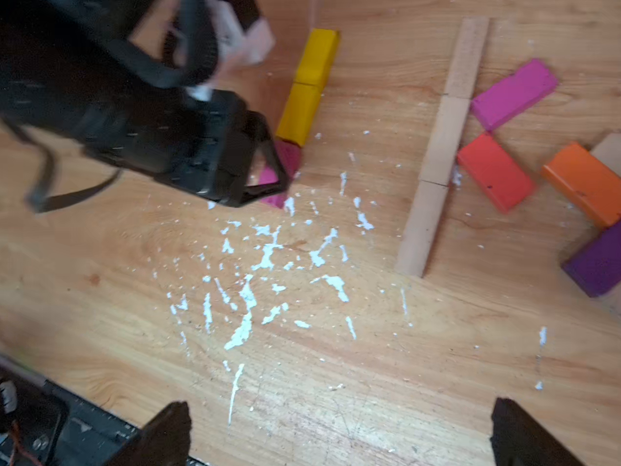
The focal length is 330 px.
Straight-line distance, the yellow block located at (301,107) to the magenta block located at (529,84): 0.209 m.
The real width of the magenta block located at (529,84) is roughly 0.031 m.
